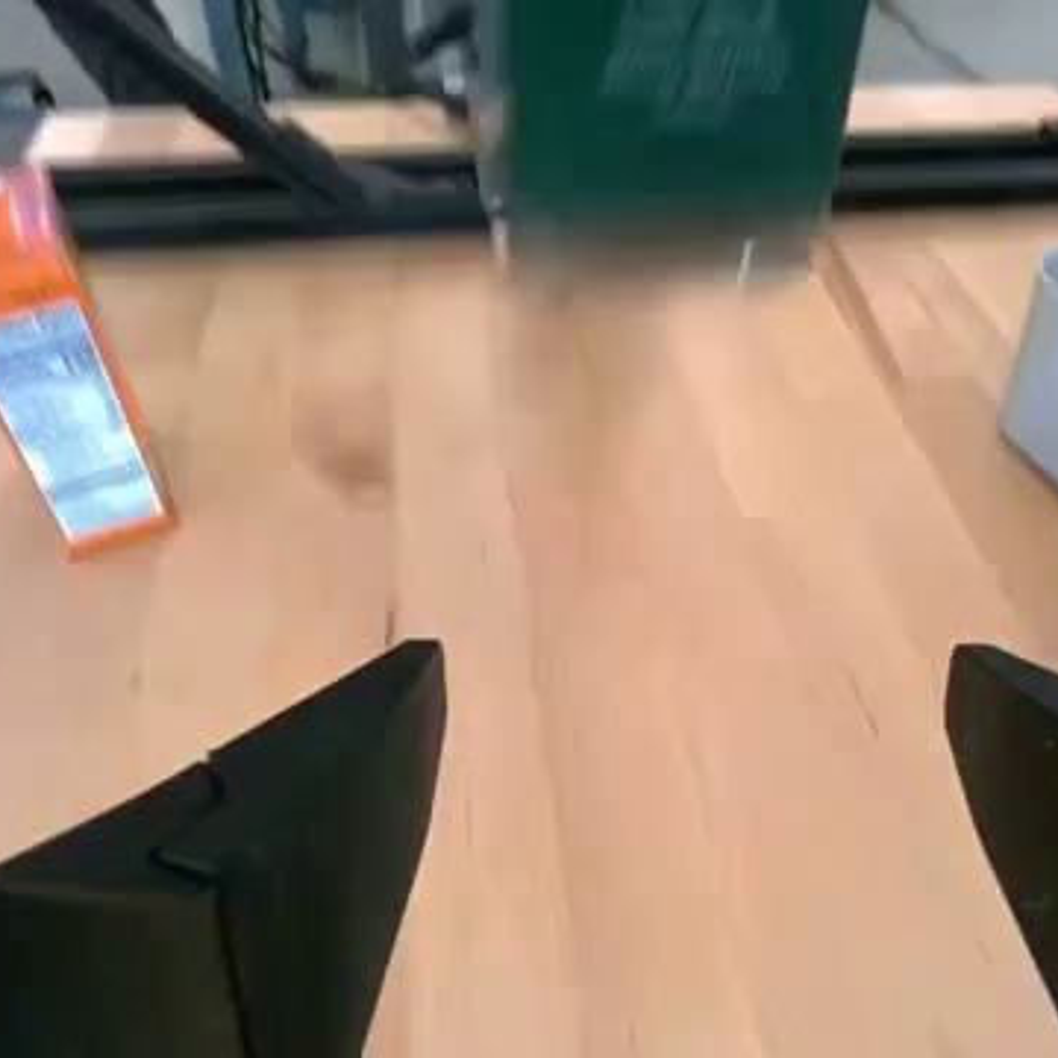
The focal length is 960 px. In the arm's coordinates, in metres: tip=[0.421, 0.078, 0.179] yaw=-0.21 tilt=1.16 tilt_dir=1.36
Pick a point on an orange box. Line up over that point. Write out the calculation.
Orange box: pixel (10, 292)
Spot straight below the gripper: below the picture
Error right in the picture ~ -0.202 m
Error up in the picture ~ 0.198 m
Picture right, in the arm's axes = (cos(yaw), sin(yaw)) = (cos(-0.21), sin(-0.21)) = (0.978, -0.208)
Picture up, in the arm's axes = (-sin(yaw), cos(yaw)) = (0.208, 0.978)
Move = error right * picture right + error up * picture up = -0.202 * (0.978, -0.208) + 0.198 * (0.208, 0.978) = (-0.156, 0.236) m
Target = tip + move = (0.421, 0.078) + (-0.156, 0.236) = (0.265, 0.314) m
Length of the move = sqrt((-0.156)**2 + 0.236**2) = 0.283 m
Already lined up (within 0.02 m)? 0.283 >= 0.02, so no
